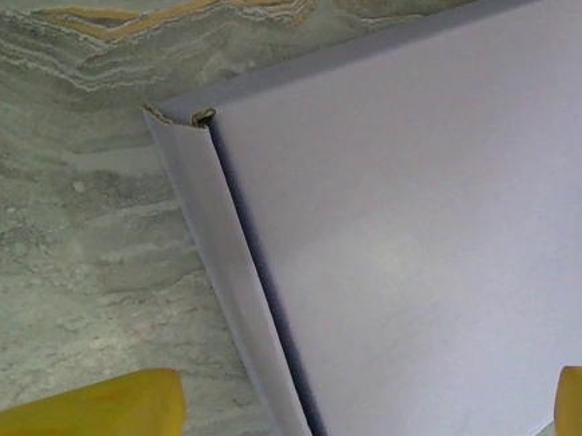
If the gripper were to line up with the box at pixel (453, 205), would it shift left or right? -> Right
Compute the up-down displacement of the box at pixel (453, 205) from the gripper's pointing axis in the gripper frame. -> Up by 0.3 inches
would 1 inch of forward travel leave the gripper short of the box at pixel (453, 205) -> Yep
